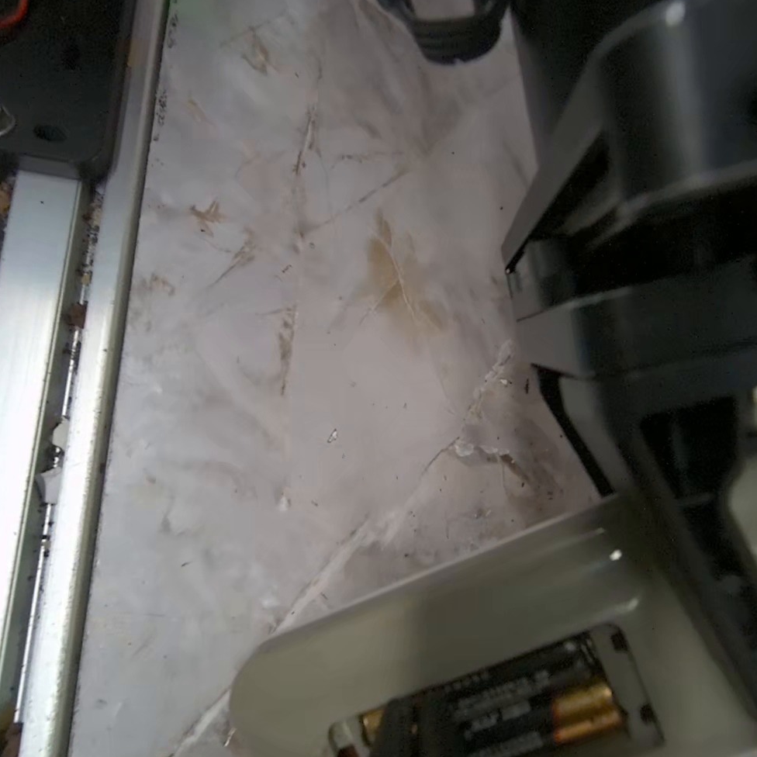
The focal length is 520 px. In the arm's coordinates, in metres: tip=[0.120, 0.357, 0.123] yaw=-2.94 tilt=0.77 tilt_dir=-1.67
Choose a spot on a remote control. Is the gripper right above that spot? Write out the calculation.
Remote control: pixel (451, 634)
Where the gripper would land: (331, 646)
Offset right in the image ≈ 0.005 m
Offset up in the image ≈ 0.015 m
Image right, in the arm's axes = (cos(yaw), sin(yaw)) = (cos(-2.94), sin(-2.94)) = (-0.980, -0.200)
Image up, in the arm's axes = (-sin(yaw), cos(yaw)) = (0.200, -0.980)
Move = offset right × image right + offset up × image up = 0.005 × (-0.980, -0.200) + 0.015 × (0.200, -0.980) = (-0.002, -0.016) m
Goal = tip + move = (0.120, 0.357) + (-0.002, -0.016) = (0.118, 0.341) m
Distance to move = √((-0.002)² + (-0.016)²) = 0.016 m
Lined up (within 0.02 m)? 0.016 < 0.02, so yes
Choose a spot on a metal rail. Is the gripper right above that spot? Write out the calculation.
Metal rail: pixel (7, 448)
Where the gripper would land: (331, 646)
Offset right in the image ≈ -0.113 m
Offset up in the image ≈ 0.064 m
Image right, in the arm's axes = (cos(yaw), sin(yaw)) = (cos(-2.94), sin(-2.94)) = (-0.980, -0.200)
Image up, in the arm's axes = (-sin(yaw), cos(yaw)) = (0.200, -0.980)
Move = offset right × image right + offset up × image up = -0.113 × (-0.980, -0.200) + 0.064 × (0.200, -0.980) = (0.124, -0.040) m
Goal = tip + move = (0.120, 0.357) + (0.124, -0.040) = (0.244, 0.317) m
Distance to move = √(0.124² + (-0.040)²) = 0.130 m
Lined up (within 0.02 m)? 0.130 ≥ 0.02, so no
